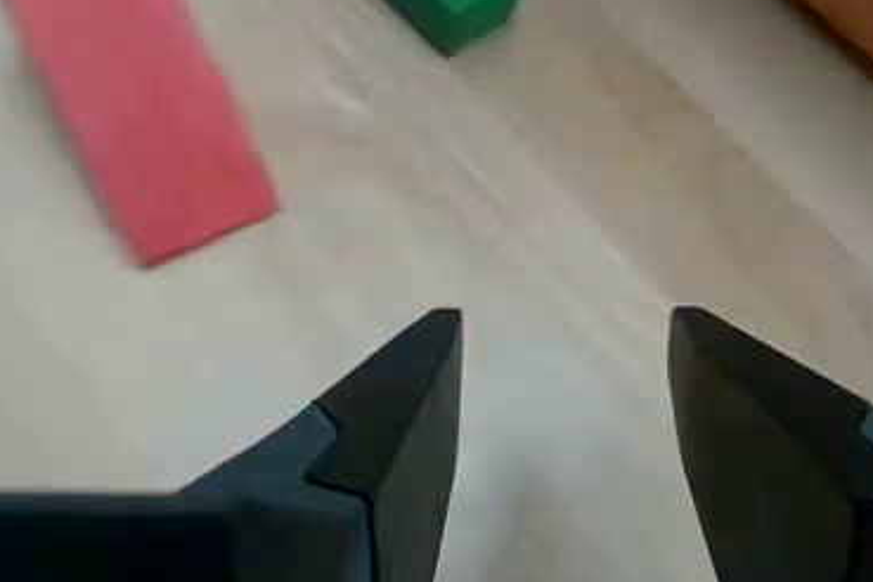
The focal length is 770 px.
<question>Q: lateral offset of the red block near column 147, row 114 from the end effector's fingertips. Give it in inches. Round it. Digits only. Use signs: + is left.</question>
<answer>3</answer>
